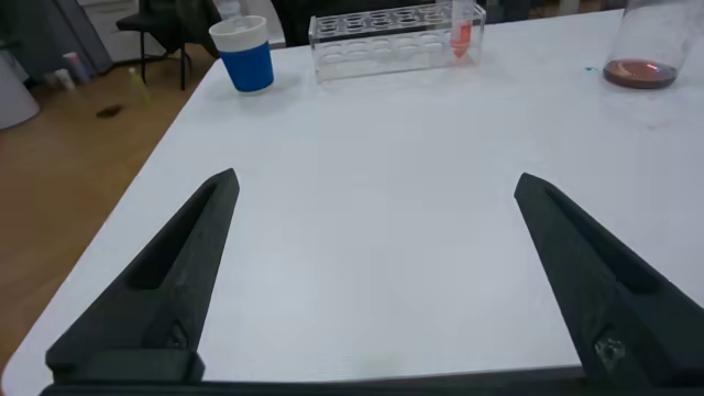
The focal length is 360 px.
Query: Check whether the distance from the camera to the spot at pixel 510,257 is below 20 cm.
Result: No
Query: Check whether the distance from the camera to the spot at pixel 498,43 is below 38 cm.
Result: No
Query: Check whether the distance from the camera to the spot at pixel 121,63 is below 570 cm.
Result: Yes
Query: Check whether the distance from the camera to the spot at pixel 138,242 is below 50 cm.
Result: Yes
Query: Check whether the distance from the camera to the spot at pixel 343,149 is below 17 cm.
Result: No
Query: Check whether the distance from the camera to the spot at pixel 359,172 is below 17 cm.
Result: No
